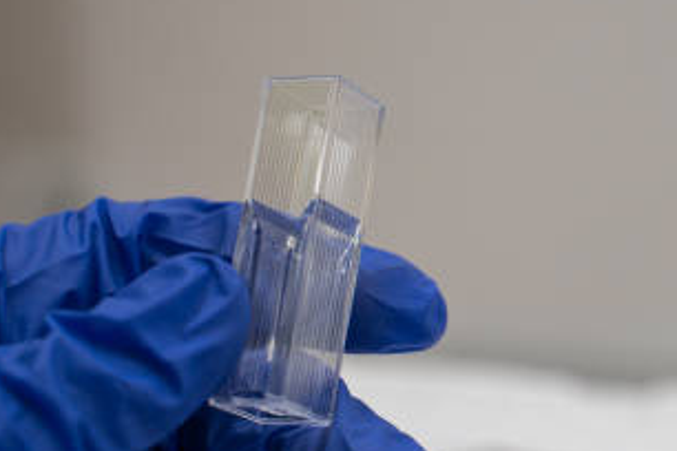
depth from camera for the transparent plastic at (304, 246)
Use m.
It's about 0.207 metres away.
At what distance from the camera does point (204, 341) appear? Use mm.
193 millimetres from the camera.
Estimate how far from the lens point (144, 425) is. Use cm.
Roughly 19.0 centimetres.
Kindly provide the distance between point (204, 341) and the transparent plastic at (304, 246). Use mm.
It comes to 21 millimetres.
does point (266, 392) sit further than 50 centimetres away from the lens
No.
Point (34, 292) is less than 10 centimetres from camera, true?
No.
